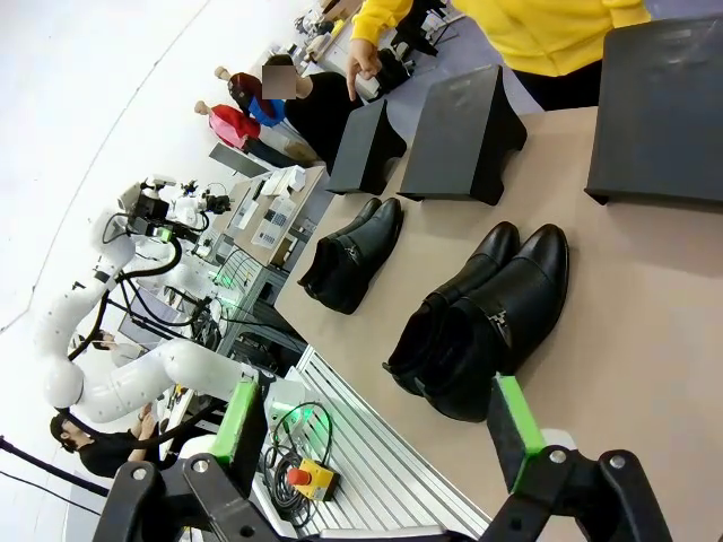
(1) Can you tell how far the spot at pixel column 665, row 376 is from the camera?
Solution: 31.3 centimetres or so.
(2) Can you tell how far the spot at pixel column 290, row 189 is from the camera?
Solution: 227.7 centimetres or so.
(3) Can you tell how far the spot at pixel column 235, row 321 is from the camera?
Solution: 206.4 centimetres or so.
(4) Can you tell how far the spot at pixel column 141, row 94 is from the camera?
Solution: 375.2 centimetres or so.
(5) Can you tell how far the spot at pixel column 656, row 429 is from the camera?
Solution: 29.7 centimetres or so.
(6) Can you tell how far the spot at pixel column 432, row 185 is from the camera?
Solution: 70.1 centimetres or so.
